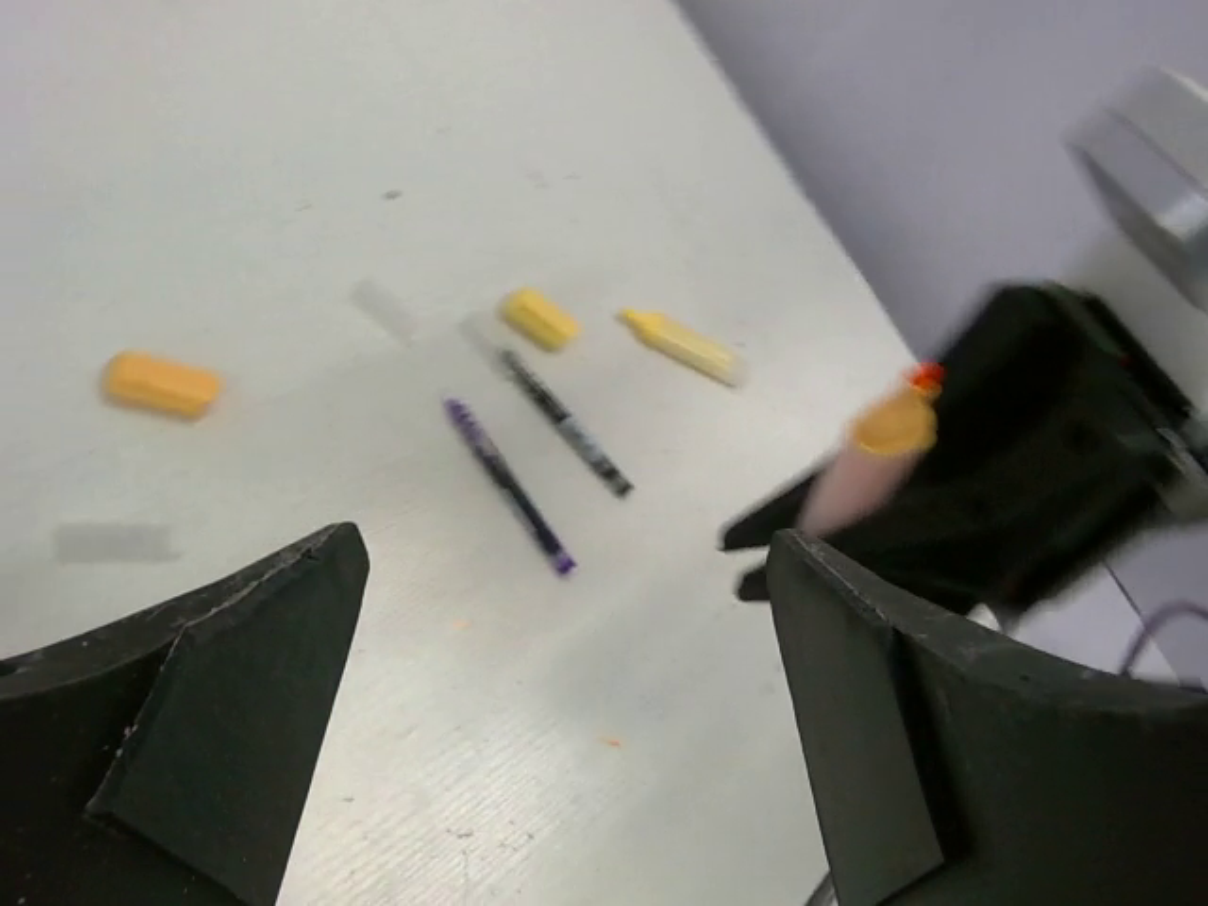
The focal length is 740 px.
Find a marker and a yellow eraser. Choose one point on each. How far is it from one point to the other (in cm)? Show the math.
Marker: pixel (476, 438), depth ~ 41.2 cm
Yellow eraser: pixel (148, 382), depth ~ 33.0 cm
Gap across the image ~ 13.7 cm
Depth gap = 41.2 - 33.0 = 8.2 cm
Total distance = sqrt(gap across the image**2 + depth gap**2) = sqrt(13.7**2 + 8.2**2) = 16.0 cm
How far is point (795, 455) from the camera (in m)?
0.544
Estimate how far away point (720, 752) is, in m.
0.424
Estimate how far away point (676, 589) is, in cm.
44.9
